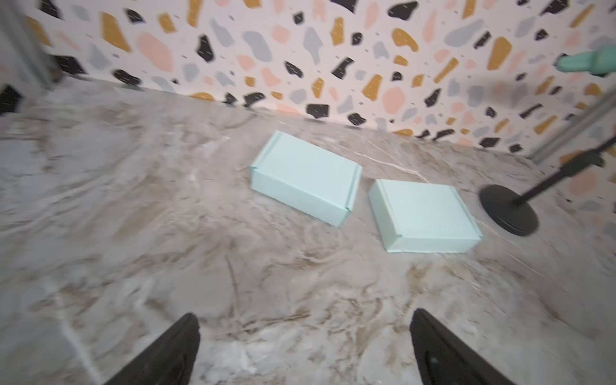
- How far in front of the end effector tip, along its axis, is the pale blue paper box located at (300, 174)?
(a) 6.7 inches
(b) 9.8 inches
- b
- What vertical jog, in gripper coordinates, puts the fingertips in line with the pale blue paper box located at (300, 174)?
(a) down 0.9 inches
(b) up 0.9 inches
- a
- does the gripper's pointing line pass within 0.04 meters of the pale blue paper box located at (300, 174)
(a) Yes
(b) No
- a
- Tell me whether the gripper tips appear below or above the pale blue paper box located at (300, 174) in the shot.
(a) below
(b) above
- a
